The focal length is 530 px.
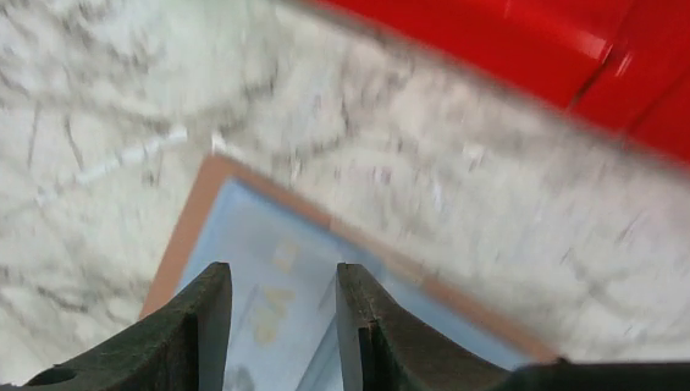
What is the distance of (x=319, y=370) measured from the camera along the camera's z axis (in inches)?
8.66

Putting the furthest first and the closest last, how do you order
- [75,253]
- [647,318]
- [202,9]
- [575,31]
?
[75,253]
[202,9]
[647,318]
[575,31]

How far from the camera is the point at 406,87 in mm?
197

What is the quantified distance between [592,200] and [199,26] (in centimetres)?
16.2

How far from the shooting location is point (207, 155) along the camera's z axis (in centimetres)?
21.9

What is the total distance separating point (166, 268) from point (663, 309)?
194mm

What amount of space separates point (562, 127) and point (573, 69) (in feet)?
0.147

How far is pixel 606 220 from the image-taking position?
18.7 centimetres

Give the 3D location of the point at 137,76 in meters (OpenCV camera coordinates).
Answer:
(-0.089, -0.051, 0.222)

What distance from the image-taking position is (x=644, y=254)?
186mm

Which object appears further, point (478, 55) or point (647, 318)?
point (647, 318)

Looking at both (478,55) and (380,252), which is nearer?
(478,55)

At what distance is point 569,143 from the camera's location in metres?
0.186

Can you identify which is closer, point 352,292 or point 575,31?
point 352,292

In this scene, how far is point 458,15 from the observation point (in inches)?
5.87

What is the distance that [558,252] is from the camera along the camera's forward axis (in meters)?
0.192

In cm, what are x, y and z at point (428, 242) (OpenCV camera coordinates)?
(3.1, 1.8, 20.3)

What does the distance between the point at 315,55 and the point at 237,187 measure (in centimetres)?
6.2

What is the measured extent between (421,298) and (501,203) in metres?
0.047

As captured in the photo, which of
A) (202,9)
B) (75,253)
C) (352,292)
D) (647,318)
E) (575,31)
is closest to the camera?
(352,292)

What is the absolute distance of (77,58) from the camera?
0.228m

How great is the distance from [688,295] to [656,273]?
0.012 meters

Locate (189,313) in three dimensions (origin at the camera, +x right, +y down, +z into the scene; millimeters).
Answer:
(-30, 23, 100)
